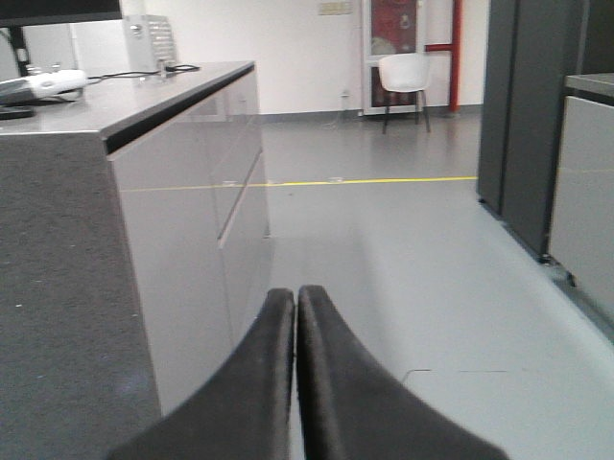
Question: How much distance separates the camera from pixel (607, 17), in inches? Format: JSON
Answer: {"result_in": 70}

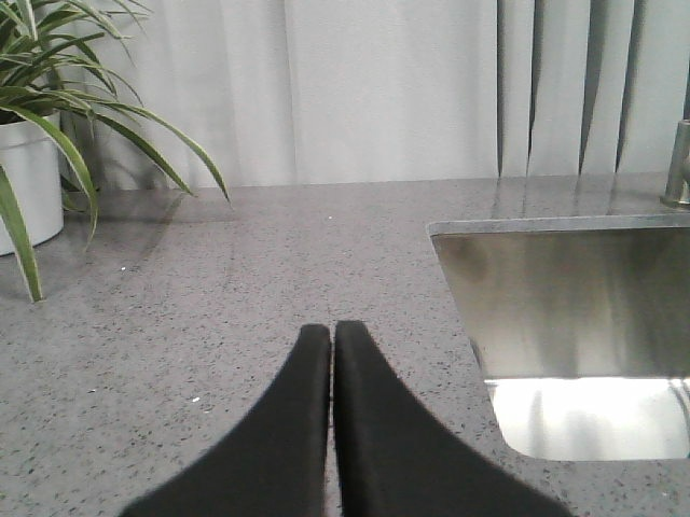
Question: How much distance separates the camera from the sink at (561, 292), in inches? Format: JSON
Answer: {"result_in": 22}

